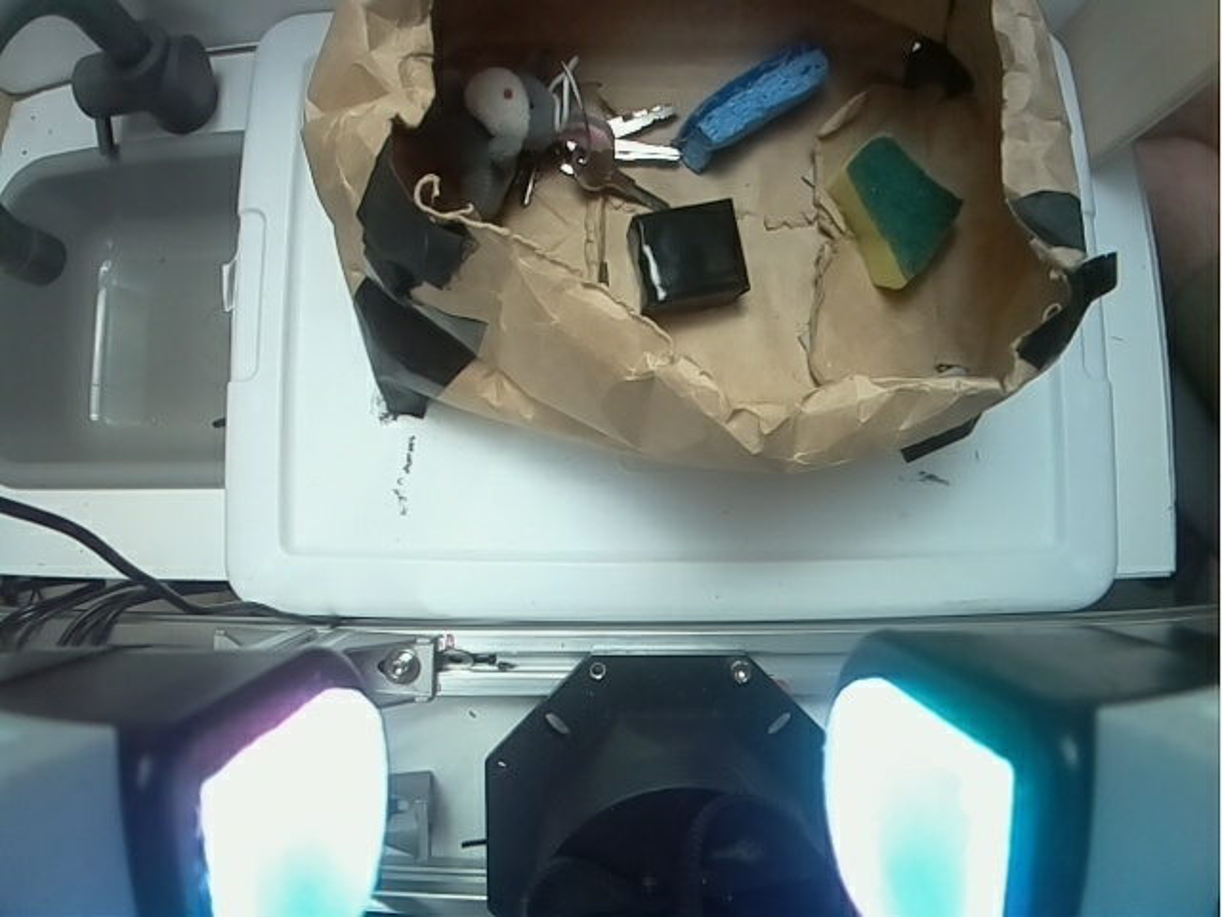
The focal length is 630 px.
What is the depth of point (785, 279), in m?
0.291
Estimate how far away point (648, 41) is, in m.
0.290
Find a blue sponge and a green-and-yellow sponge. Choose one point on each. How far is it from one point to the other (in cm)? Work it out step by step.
Blue sponge: pixel (787, 77), depth ≈ 27.0 cm
Green-and-yellow sponge: pixel (898, 211), depth ≈ 26.0 cm
Difference across the image ≈ 7.7 cm
Depth difference = 27.0 - 26.0 = 1.0 cm
Distance = √(difference across the image² + depth difference²) = √(7.7² + 1.0²) = 7.8 cm
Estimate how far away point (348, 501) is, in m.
0.281
